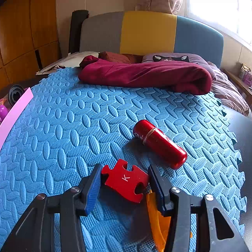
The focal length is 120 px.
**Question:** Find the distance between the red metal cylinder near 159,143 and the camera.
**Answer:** 4.9 inches

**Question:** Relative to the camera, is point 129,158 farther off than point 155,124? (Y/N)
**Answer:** N

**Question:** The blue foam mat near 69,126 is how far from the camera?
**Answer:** 6.6 inches

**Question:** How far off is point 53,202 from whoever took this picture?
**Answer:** 2.3 inches

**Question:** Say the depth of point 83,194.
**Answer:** 2.7 inches

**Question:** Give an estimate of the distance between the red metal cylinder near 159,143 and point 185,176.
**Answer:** 2.0 inches

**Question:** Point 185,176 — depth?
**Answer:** 4.6 inches

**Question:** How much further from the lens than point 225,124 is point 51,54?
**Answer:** 30.9 inches

